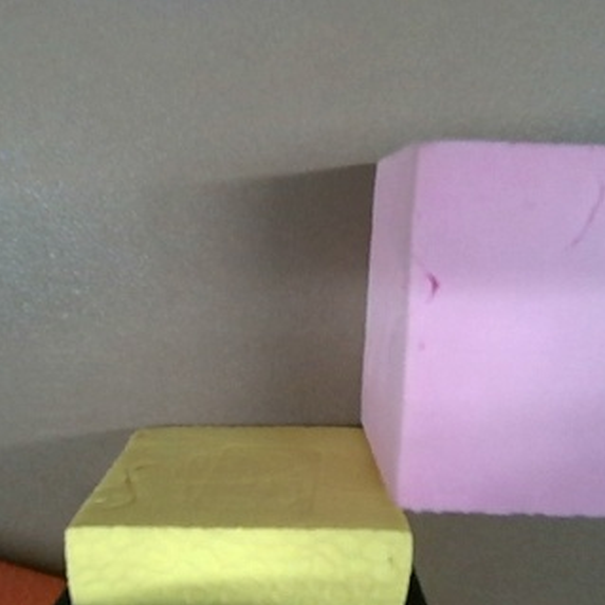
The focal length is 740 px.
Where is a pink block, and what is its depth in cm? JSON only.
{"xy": [568, 293], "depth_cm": 12.1}
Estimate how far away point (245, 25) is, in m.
0.170
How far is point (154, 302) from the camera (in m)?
0.180
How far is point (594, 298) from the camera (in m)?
0.121
